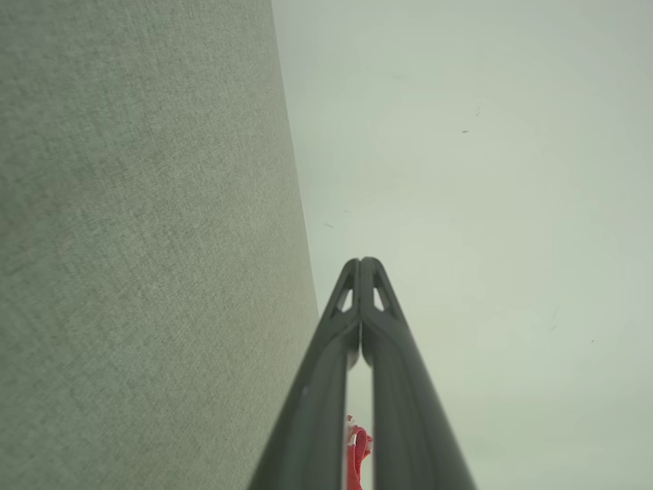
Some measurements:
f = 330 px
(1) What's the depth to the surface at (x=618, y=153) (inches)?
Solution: 14.6 in
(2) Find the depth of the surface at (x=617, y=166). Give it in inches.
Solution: 14.7 in
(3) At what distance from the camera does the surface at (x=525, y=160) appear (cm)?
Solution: 40.7 cm
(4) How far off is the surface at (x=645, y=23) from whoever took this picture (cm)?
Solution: 33.3 cm
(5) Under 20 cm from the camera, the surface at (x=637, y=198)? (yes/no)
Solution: no
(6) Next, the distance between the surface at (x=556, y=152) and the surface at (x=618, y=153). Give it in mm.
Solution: 71 mm
